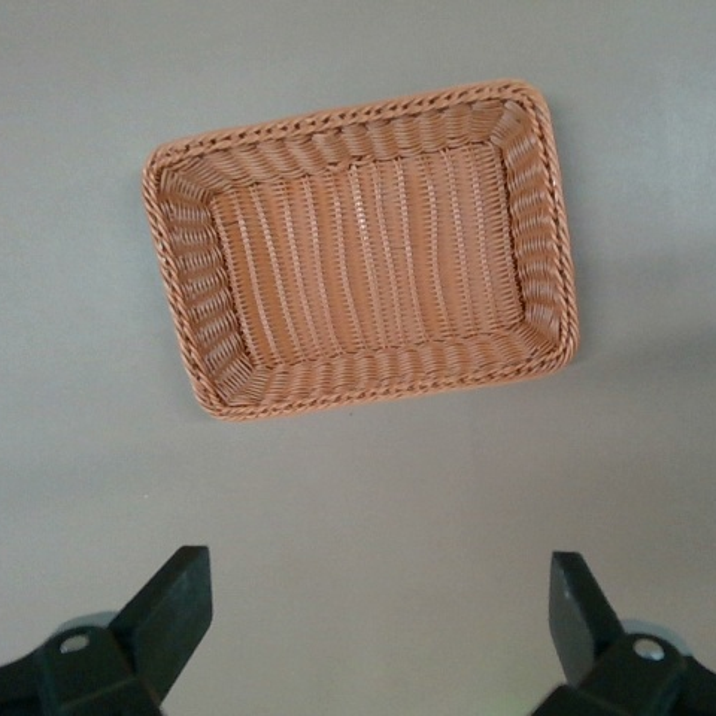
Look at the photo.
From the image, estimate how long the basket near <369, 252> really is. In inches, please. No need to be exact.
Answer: 14in
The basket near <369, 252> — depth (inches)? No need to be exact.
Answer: 21in
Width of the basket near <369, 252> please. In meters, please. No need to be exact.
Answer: 0.24m
